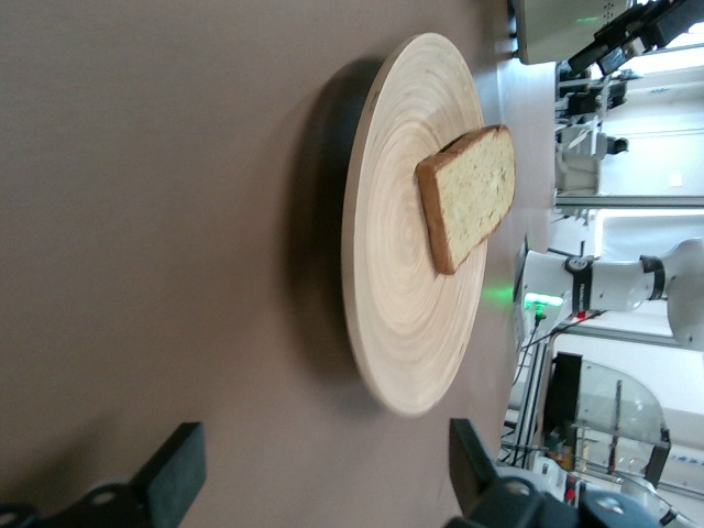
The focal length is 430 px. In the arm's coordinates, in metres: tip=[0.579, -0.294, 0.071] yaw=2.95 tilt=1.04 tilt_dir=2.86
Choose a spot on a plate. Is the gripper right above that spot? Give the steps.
Plate: at (396, 285)
Going straight down, the gripper lands at: (201, 389)
Error right in the picture ≈ 0.186 m
Error up in the picture ≈ 0.017 m
Picture right, in the arm's axes = (cos(yaw), sin(yaw)) = (cos(2.95), sin(2.95)) = (-0.982, 0.190)
Picture up, in the arm's axes = (-sin(yaw), cos(yaw)) = (-0.190, -0.982)
Move = error right × picture right + error up × picture up = 0.186 × (-0.982, 0.190) + 0.017 × (-0.190, -0.982) = (-0.186, 0.019) m
Target = tip + move = (0.579, -0.294) + (-0.186, 0.019) = (0.393, -0.275) m
Length of the move = √((-0.186)² + 0.019²) = 0.187 m
Lined up (within 0.02 m)? 0.187 ≥ 0.02, so no
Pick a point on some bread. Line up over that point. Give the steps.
Bread: at (468, 193)
Going straight down, the gripper lands at: (201, 389)
Error right in the picture ≈ 0.294 m
Error up in the picture ≈ 0.091 m
Picture right, in the arm's axes = (cos(yaw), sin(yaw)) = (cos(2.95), sin(2.95)) = (-0.982, 0.190)
Picture up, in the arm's axes = (-sin(yaw), cos(yaw)) = (-0.190, -0.982)
Move = error right × picture right + error up × picture up = 0.294 × (-0.982, 0.190) + 0.091 × (-0.190, -0.982) = (-0.306, -0.034) m
Target = tip + move = (0.579, -0.294) + (-0.306, -0.034) = (0.273, -0.328) m
Length of the move = √((-0.306)² + (-0.034)²) = 0.308 m
Lined up before the move (within 0.02 m)? 0.308 ≥ 0.02, so no
